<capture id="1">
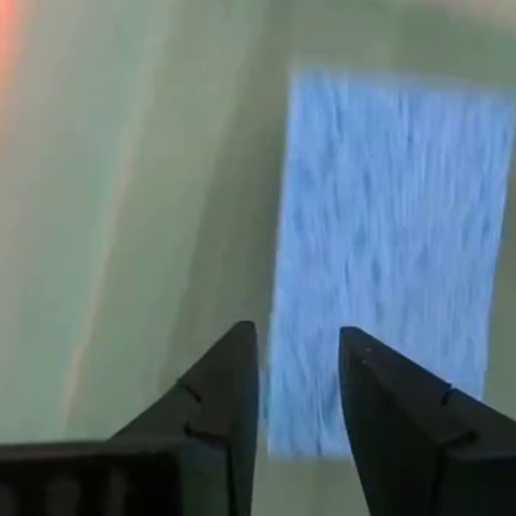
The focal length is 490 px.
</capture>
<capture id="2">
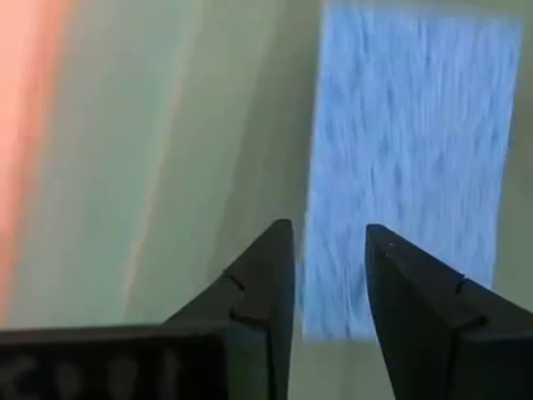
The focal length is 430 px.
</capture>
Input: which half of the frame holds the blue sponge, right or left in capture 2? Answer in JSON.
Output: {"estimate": "right"}
